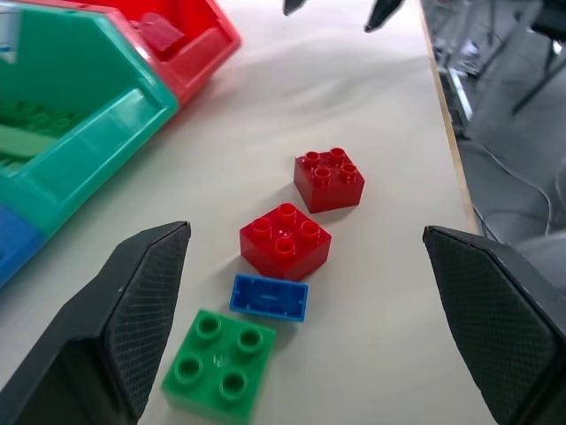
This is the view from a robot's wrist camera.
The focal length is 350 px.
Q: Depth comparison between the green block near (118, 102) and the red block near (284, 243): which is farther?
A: The green block.
